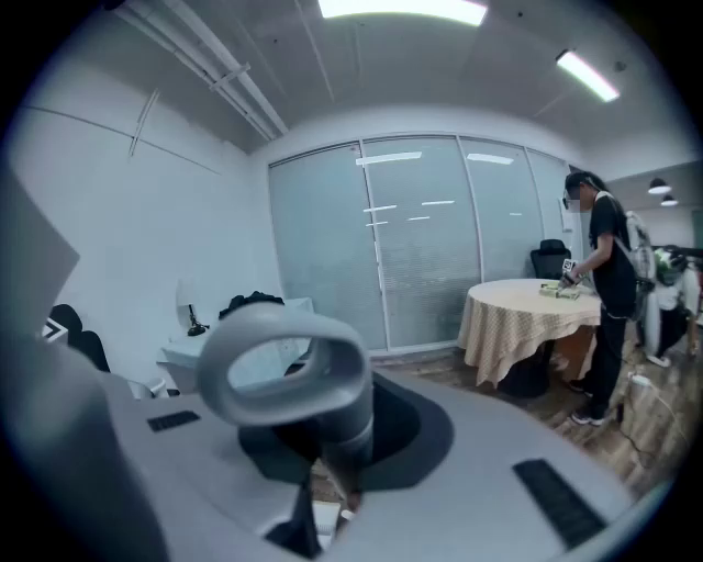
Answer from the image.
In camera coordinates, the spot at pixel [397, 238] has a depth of 5.2 feet.
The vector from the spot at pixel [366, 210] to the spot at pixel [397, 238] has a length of 1.4 feet.
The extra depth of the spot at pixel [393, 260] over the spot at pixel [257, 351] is 2.5 feet.
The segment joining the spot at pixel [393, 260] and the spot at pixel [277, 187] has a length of 5.0 feet.
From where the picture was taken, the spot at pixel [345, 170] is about 5.0 feet away.
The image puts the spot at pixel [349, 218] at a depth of 5.2 feet.
